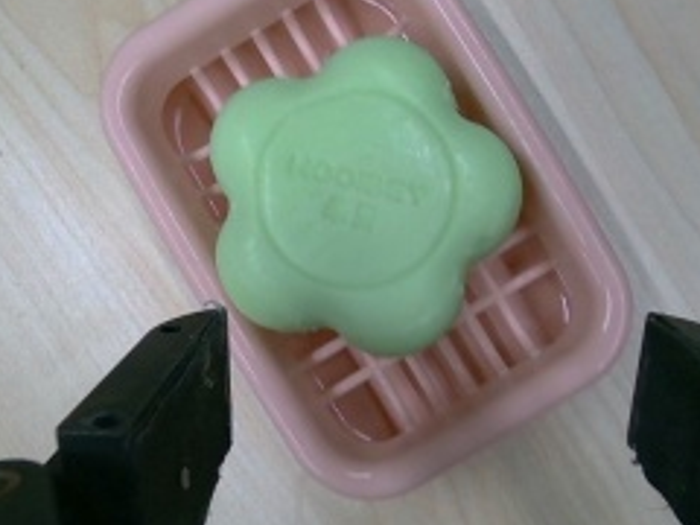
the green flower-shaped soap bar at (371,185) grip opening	2.3 in
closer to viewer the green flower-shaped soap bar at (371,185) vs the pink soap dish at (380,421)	the green flower-shaped soap bar
